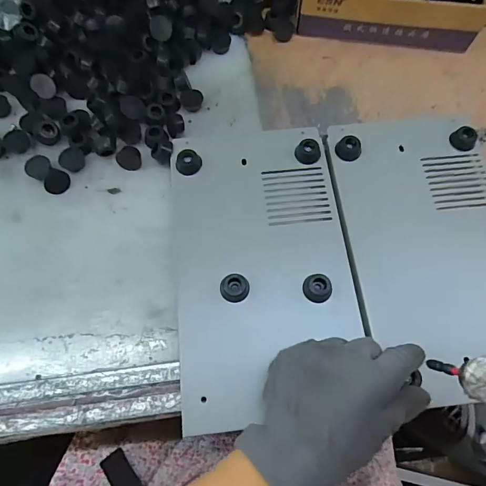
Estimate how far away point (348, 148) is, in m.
0.379
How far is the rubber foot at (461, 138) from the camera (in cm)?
39.1
